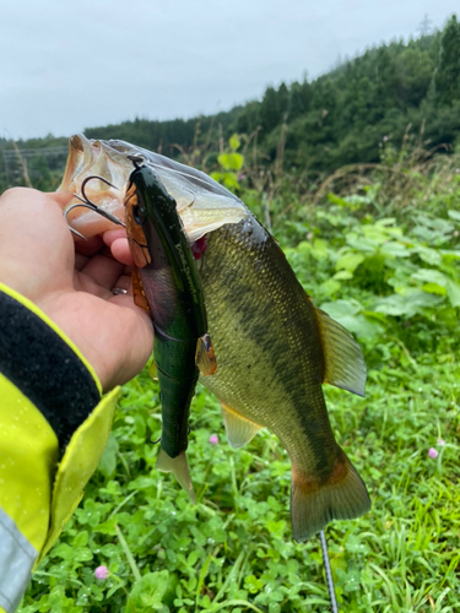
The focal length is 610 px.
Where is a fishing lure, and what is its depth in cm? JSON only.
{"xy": [168, 309], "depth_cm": 30.0}
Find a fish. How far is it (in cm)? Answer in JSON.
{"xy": [255, 335], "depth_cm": 36.4}
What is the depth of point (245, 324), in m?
0.358
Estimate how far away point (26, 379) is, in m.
0.259
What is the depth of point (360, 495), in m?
0.424
